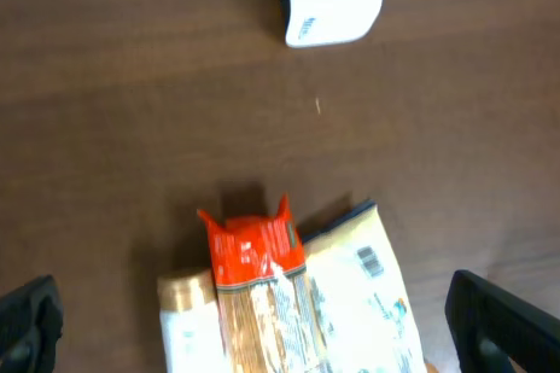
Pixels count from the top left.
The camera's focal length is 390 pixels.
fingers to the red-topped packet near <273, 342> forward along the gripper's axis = 153 mm
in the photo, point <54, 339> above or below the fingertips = Below
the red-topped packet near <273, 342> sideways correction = Right 14 mm
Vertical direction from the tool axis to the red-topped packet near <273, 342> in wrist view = Down
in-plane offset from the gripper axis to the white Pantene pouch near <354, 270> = Right 86 mm, then down 170 mm
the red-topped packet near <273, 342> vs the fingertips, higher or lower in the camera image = Lower
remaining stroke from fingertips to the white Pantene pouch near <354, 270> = 195 mm
